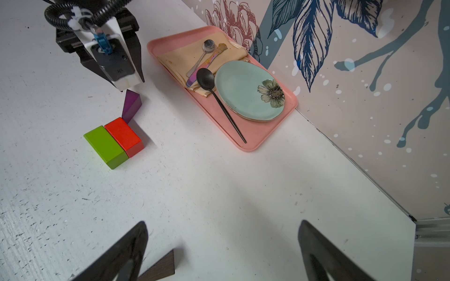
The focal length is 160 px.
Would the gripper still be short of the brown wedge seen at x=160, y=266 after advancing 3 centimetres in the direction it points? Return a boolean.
true
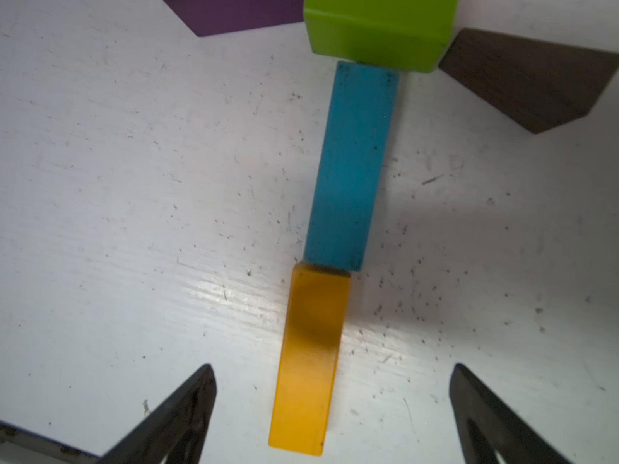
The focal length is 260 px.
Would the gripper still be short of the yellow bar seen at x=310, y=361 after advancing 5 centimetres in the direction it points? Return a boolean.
false
